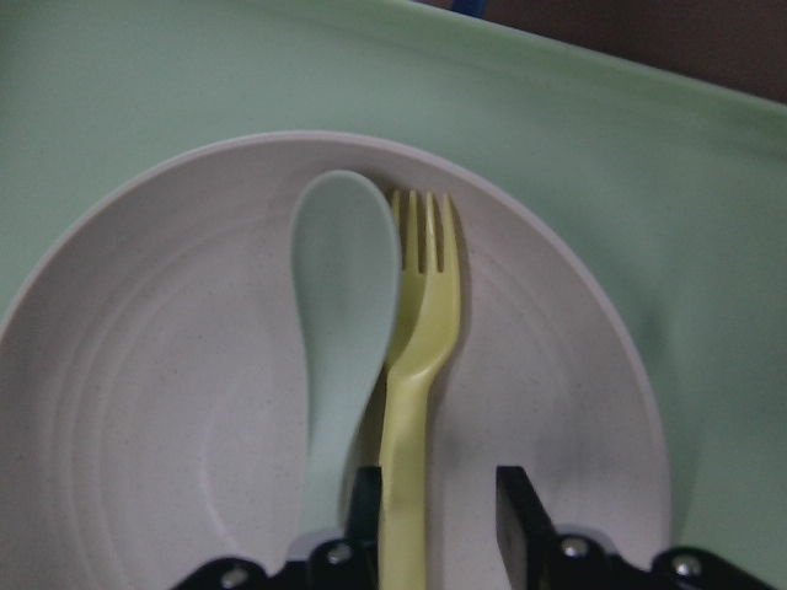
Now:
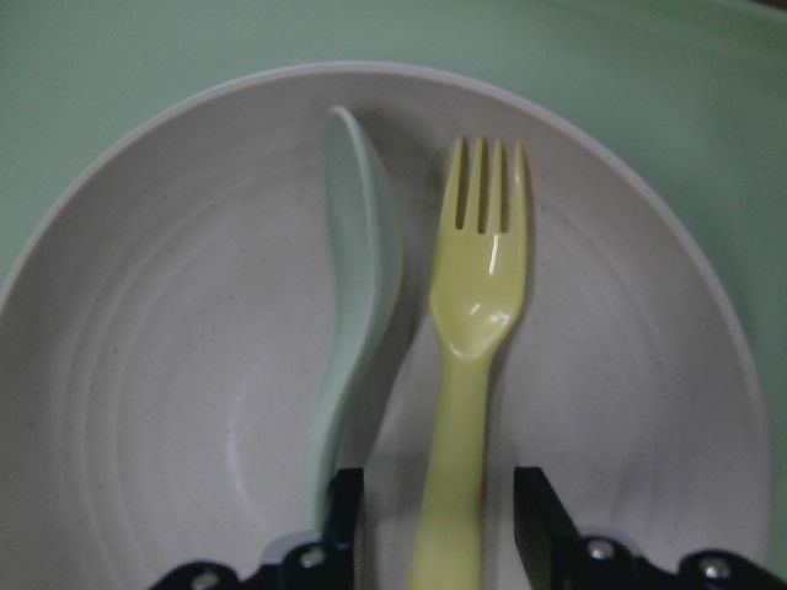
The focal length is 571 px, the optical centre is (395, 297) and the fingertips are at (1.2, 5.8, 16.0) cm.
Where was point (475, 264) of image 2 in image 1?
[413, 298]
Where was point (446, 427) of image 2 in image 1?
[393, 447]
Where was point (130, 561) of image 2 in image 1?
[115, 581]
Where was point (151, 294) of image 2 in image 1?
[129, 336]
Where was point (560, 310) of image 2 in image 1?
[492, 338]
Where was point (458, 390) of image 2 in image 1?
[402, 413]
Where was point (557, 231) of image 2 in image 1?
[486, 271]
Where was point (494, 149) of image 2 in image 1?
[427, 200]
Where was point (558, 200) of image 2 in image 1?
[485, 245]
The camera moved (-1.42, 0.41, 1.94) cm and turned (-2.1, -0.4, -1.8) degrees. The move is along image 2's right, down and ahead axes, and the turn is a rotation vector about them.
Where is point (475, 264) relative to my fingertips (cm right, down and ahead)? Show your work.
In image 1: (413, 298)
Lens distortion: small
Corrected for the turn = (413, 298) rotated by (2.1, 0.4, 1.8) degrees = (417, 278)
Parallax in x = 417 - 475 = -58 px
Pixels from centre = 417 - 395 = 22 px
Depth = (focal length * move right - pixels from centre * move ahead) / parallax = (571 * (-1.42) - 22 * 1.94) / (-58) = (-810.82 - 42.68) / (-58) = -853.5 / (-58) = 14.7 cm
Right of the camera = (x - centre x) * depth / focal length = (475 - 395) * 14.7 / 571 = 2.1 cm
Down from the camera = (y - centre y) * depth / focal length = (264 - 297) * 14.7 / 571 = -0.8 cm
From the fingertips = (right, down, depth) - fingertips = (2.1, -0.8, 14.7) - (1.2, 5.8, 16.0) = (0.9, -6.6, -1.3) cm
Between the fingers? no
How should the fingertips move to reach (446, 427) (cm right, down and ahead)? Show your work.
In image 1: (393, 447)
Lens distortion: small
Corrected for the turn = (393, 447) rotated by (2.1, 0.4, 1.8) degrees = (393, 425)
Parallax in x = 393 - 446 = -53 px
Pixels from centre = 393 - 395 = -2 px
Depth = (focal length * move right - pixels from centre * move ahead) / parallax = (571 * (-1.42) - (-2) * 1.94) / (-53) = (-810.82 - (-3.88)) / (-53) = -806.94 / (-53) = 15.2 cm
Right of the camera = (x - centre x) * depth / focal length = (446 - 395) * 15.2 / 571 = 1.4 cm
Down from the camera = (y - centre y) * depth / focal length = (427 - 297) * 15.2 / 571 = 3.5 cm
From the fingertips = (right, down, depth) - fingertips = (1.4, 3.5, 15.2) - (1.2, 5.8, 16.0) = (0.2, -2.3, -0.8) cm
Between the fingers? no
